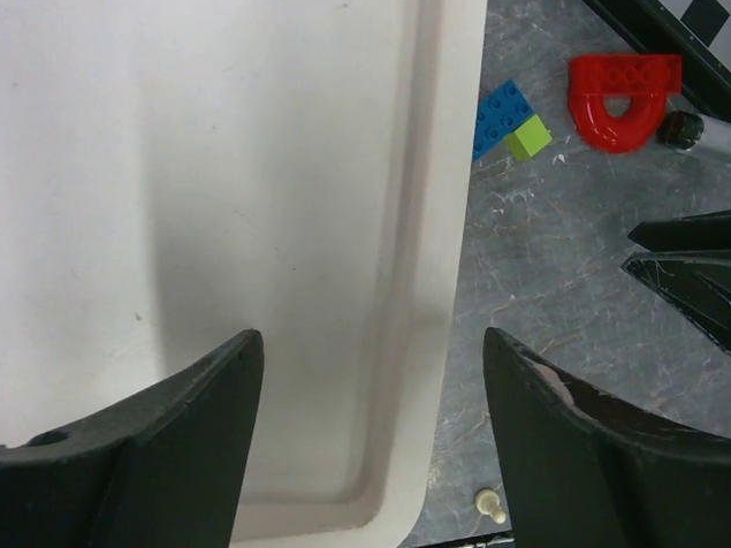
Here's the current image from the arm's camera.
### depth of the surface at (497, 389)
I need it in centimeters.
Roughly 12.7cm.

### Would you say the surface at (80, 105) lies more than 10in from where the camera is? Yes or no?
No.

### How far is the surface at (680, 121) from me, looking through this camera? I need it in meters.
The surface at (680, 121) sits about 0.418m away.

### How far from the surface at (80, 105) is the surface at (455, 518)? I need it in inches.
About 16.7in apart.

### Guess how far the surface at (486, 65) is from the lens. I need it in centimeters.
Around 40.8cm.

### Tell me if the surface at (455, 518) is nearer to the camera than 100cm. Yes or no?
Yes.

